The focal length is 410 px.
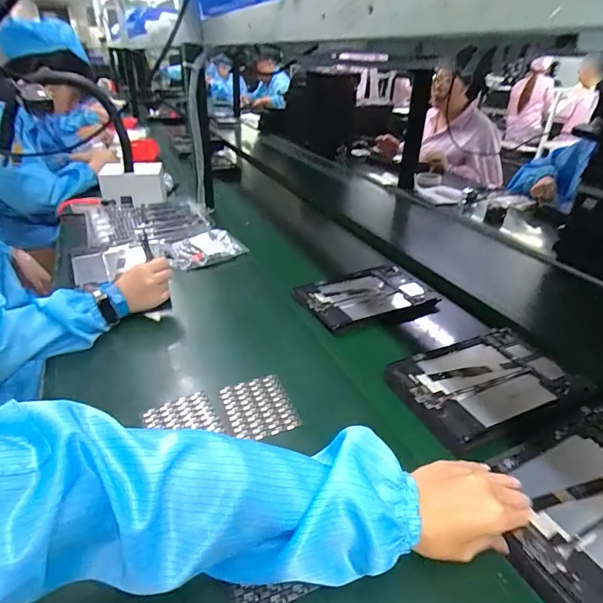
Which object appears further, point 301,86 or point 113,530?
point 301,86

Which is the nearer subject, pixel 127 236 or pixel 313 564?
pixel 313 564

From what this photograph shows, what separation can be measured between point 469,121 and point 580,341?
1.091 metres

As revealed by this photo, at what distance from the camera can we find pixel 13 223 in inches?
49.22

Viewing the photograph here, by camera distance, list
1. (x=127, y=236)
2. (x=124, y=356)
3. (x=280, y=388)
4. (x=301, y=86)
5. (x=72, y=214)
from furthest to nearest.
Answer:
(x=301, y=86), (x=72, y=214), (x=127, y=236), (x=124, y=356), (x=280, y=388)

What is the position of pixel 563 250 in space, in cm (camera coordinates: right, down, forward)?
(58.5, -11.4, 91.9)

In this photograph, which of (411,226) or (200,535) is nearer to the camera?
(200,535)

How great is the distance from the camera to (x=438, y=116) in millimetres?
1833

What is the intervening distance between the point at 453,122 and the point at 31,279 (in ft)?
5.401

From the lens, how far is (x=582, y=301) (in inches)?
37.24

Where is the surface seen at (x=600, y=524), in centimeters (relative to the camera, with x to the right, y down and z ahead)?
(27.0, 20.1, 37.2)

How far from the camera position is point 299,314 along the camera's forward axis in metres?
0.659

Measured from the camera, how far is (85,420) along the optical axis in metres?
0.278

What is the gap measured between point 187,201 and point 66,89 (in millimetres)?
461

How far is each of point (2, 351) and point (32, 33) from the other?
114.2cm

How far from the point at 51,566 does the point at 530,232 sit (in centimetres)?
134.4

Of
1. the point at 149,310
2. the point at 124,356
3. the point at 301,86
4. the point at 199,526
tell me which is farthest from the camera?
the point at 301,86

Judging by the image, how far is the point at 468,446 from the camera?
1.505 ft

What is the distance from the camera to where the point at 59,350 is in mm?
594

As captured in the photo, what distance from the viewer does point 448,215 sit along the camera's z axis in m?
1.270

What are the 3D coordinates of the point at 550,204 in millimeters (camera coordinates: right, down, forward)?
(731, -285, 1209)

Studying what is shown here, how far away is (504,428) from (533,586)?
0.549ft

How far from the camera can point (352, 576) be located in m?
0.321
